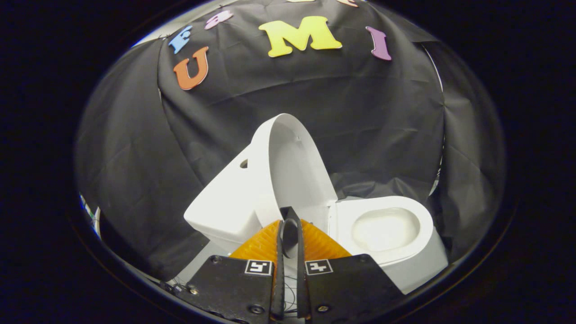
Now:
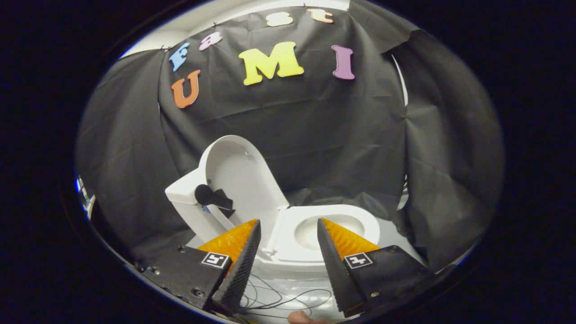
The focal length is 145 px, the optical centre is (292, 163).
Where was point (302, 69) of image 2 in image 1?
[340, 43]
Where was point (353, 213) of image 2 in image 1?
[407, 205]
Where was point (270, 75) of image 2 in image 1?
[302, 47]
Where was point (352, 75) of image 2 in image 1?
[389, 57]
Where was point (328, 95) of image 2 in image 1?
[367, 72]
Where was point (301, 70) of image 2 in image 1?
[339, 44]
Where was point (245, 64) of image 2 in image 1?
[268, 35]
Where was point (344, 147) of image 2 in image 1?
[382, 130]
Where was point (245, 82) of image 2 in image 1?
[269, 53]
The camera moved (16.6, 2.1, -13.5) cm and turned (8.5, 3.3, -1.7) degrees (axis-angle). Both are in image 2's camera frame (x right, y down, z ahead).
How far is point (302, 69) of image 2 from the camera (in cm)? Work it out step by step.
Match in image 1: (340, 43)
Lens distortion: too large to triangulate
Depth by eye: about 69.8 cm
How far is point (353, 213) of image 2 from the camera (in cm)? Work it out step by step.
Match in image 1: (407, 205)
Lens distortion: too large to triangulate
Depth by eye: about 49.5 cm
